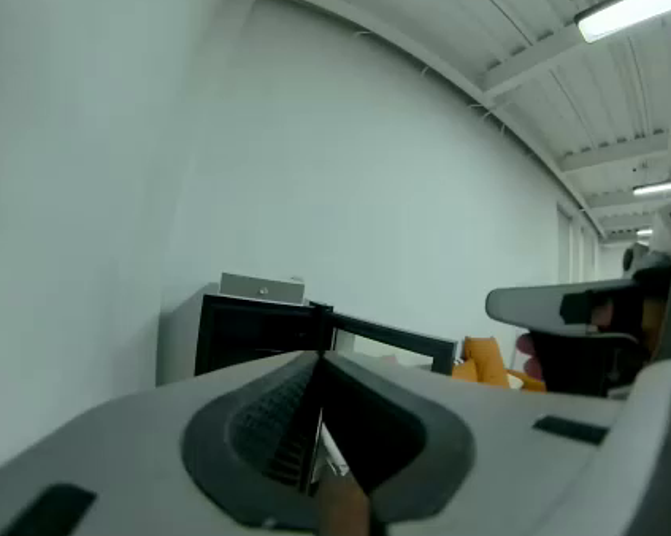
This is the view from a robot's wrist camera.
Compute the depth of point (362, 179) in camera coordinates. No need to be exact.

Maybe 123cm.

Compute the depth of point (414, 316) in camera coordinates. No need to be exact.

Maybe 143cm.

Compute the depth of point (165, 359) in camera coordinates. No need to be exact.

Maybe 84cm.

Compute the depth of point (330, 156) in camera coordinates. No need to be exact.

Maybe 114cm.

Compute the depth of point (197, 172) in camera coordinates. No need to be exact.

Maybe 85cm.

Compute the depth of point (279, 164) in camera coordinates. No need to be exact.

Maybe 102cm.

